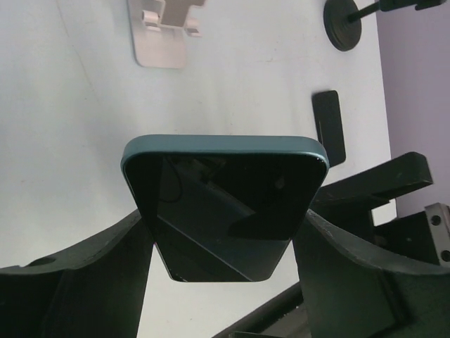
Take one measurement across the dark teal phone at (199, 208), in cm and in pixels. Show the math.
Real span ≈ 6.8 cm
Endpoints: (138, 207), (306, 210)
Span in the image = √((306 - 138)² + (210 - 207)²) = 168 px
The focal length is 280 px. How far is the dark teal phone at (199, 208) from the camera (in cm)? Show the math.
Distance = focal length · real span / span in the image = 280 · 6.8 / 168 = 11.3 cm
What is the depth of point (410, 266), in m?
0.065
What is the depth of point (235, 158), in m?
0.088
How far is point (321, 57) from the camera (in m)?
0.532
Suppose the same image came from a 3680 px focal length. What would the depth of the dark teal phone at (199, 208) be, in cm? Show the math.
Distance = focal length · real span / span in the image = 3680 · 6.8 / 168 = 149.0 cm
